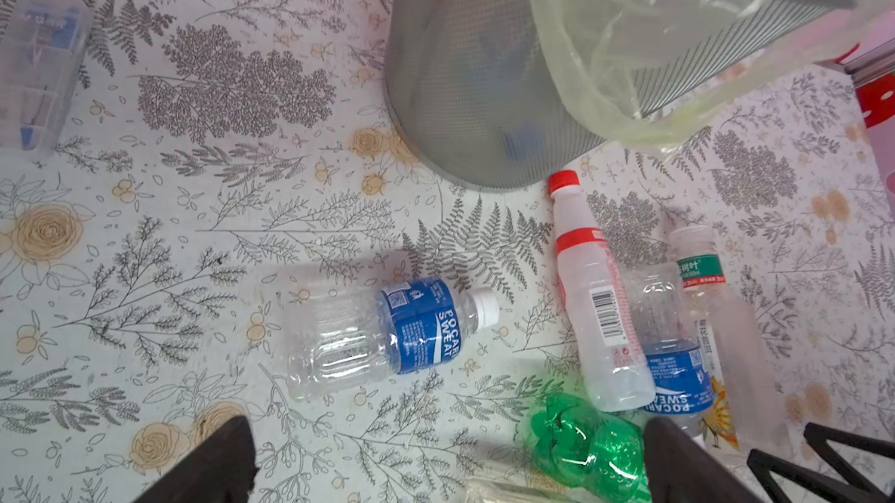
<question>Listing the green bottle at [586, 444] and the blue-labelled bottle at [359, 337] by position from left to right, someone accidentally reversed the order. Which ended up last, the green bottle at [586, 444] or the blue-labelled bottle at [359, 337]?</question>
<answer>The blue-labelled bottle.</answer>
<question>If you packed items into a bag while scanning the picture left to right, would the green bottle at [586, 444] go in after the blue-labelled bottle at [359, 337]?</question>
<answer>Yes.</answer>
